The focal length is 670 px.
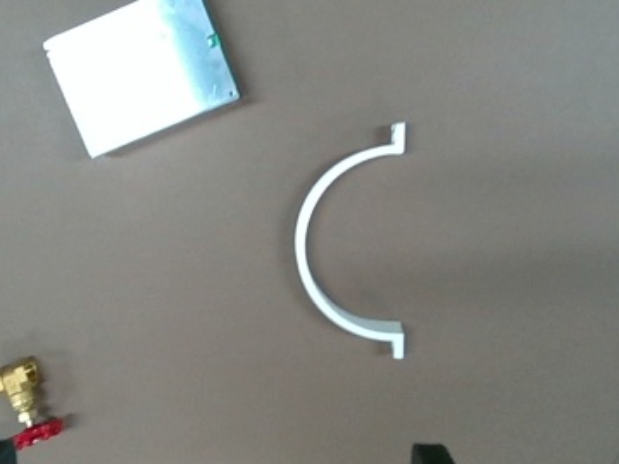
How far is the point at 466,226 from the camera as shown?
592 mm

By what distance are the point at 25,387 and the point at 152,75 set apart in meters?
0.298

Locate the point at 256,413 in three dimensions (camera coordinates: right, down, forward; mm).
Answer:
(-50, 166, 611)

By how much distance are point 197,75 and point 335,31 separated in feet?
0.406

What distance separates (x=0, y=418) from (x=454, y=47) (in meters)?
0.525

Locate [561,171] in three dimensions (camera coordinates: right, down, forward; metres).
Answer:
(0.214, -0.052, 0.588)

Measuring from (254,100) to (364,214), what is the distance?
0.447 feet

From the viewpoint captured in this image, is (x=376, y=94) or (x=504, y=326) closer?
(x=376, y=94)

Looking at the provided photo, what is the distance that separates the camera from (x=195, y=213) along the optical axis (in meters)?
0.579

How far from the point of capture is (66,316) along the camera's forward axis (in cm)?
58.8

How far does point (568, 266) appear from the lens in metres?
0.602

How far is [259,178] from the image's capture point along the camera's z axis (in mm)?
577

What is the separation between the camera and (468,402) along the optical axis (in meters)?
0.618

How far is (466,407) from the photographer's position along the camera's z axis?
618 mm

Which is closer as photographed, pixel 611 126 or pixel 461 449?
pixel 611 126

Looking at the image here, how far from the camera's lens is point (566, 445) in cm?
62.9

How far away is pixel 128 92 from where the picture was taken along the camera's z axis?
523mm

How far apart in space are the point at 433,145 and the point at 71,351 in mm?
370

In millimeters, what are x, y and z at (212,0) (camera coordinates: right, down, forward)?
(-81, -193, 552)

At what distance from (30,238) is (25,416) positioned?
6.31 inches
